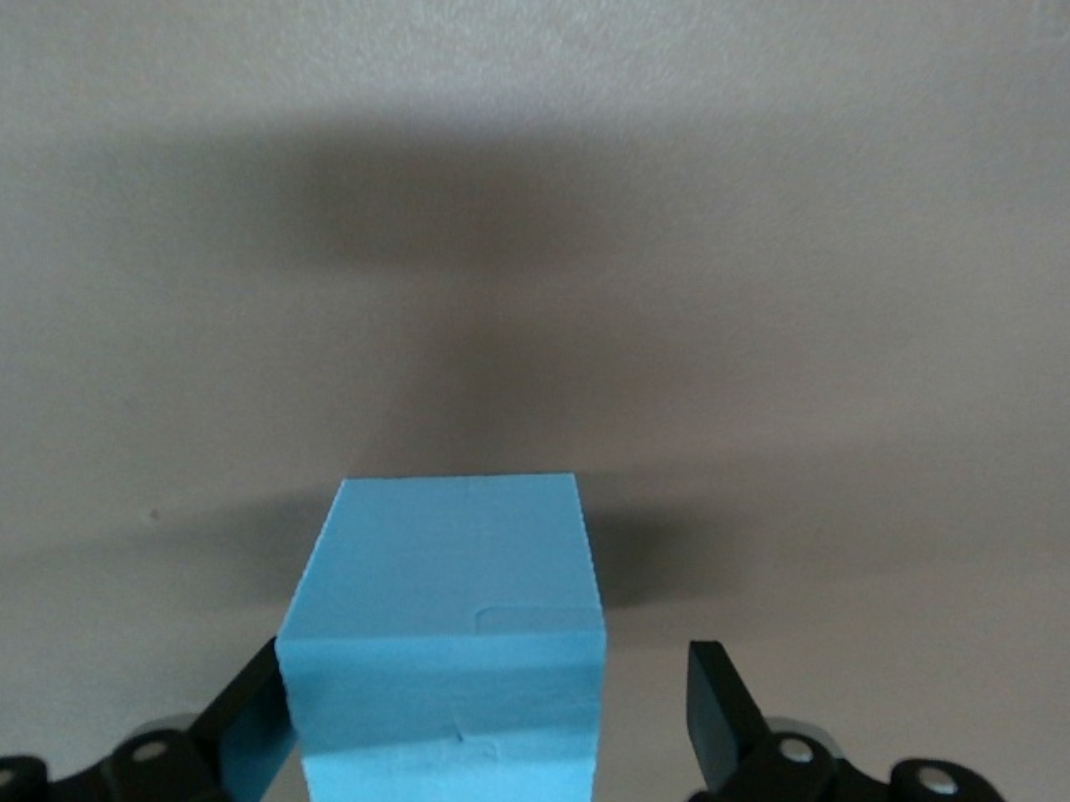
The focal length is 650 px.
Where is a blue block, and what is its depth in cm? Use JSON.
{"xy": [440, 647], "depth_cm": 11.8}
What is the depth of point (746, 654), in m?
0.208
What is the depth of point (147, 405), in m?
0.160
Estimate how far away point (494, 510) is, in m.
0.158
